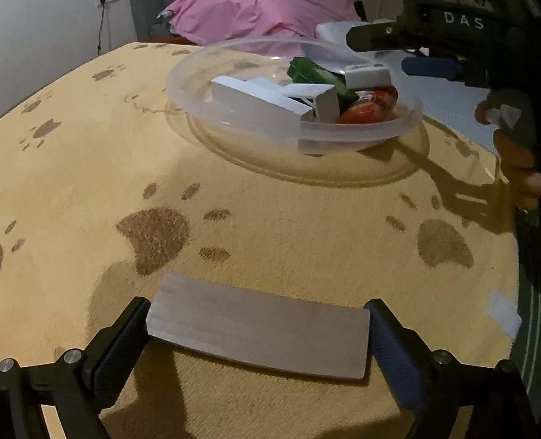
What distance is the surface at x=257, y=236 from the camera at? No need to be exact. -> about 14 cm
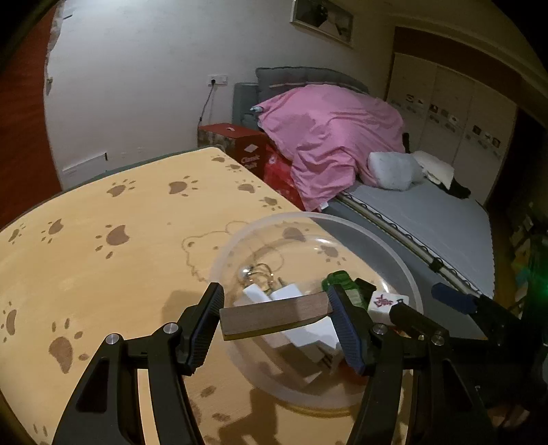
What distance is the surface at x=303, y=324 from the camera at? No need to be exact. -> about 11 cm
